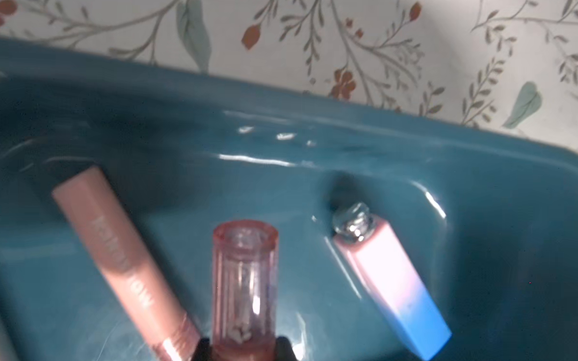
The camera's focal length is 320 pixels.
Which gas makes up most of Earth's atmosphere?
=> Nitrogen
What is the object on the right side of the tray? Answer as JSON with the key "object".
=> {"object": "a small tube fading from pink to blue, with a clear end"}
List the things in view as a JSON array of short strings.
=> ["teal tray", "pink tube with lettering", "clear pink tube", "pink-to-blue tube with a clear end", "floral-patterned surface", "dark gripper tips"]
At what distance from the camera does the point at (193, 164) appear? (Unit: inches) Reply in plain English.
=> The z-distance from the camera to the point at (193, 164) is 4.8 inches.
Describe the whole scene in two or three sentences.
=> A glossy teal tray sits on a surface with a floral pattern of leaves and small orange-red flowers. Over and inside the tray are small tube-shaped items that look like cosmetics, in pink, clear pink and pink fading to blue. Dark gripper tips are partly visible at the bottom edge.
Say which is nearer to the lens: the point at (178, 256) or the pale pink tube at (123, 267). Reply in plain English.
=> In the depth comparison of the point at (178, 256) and the pale pink tube at (123, 267), the closer one is the pale pink tube at (123, 267).
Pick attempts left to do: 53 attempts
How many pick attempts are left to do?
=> There are 53 attempts left to do.
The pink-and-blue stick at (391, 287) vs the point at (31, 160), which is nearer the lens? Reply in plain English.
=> Between the pink-and-blue stick at (391, 287) and the point at (31, 160), the lens is nearest to the point at (31, 160).
